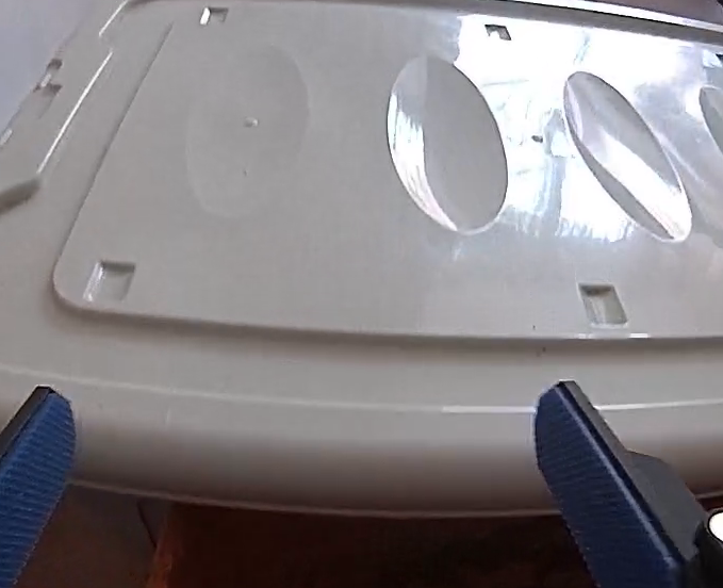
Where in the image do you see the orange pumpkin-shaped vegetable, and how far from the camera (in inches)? No orange pumpkin-shaped vegetable in view, so I can't say.
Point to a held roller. I can't spot any held roller.
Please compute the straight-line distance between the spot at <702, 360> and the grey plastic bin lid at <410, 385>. About 5.5 in.
